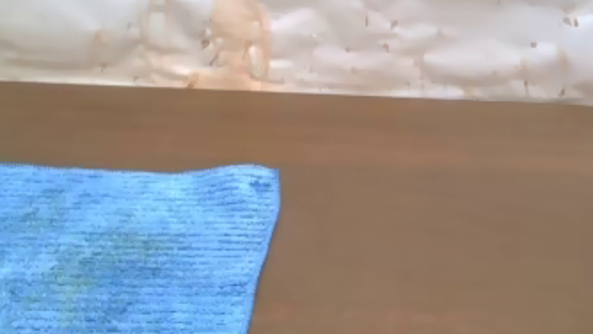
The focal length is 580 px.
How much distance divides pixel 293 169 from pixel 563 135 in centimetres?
26.6

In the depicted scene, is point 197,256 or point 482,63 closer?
point 197,256

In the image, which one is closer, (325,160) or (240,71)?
(325,160)

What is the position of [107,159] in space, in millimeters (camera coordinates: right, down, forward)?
(-159, -7, 502)

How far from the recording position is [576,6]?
0.55 m

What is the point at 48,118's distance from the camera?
569mm

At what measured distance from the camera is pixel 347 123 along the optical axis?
0.56m

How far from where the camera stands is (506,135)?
53.7cm

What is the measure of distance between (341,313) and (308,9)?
13.73 inches

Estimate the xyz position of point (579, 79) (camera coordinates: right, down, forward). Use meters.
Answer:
(0.301, -0.093, 0.588)

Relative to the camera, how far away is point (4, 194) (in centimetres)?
45.2

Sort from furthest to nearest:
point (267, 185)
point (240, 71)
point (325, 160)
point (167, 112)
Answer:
point (240, 71), point (167, 112), point (325, 160), point (267, 185)

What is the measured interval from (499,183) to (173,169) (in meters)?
0.27

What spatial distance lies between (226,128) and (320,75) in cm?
13.1

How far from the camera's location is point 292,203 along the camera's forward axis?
443 millimetres

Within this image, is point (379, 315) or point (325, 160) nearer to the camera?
point (379, 315)

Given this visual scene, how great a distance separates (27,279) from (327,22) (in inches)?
14.55

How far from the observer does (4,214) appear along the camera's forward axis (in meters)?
0.43

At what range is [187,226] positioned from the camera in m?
0.41

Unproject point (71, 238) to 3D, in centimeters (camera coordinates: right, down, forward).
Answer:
(-15.1, 4.9, 40.3)

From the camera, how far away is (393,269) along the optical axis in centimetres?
37.5

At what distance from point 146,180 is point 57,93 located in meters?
0.22

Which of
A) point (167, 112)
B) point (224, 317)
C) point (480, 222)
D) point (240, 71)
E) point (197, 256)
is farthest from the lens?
point (240, 71)
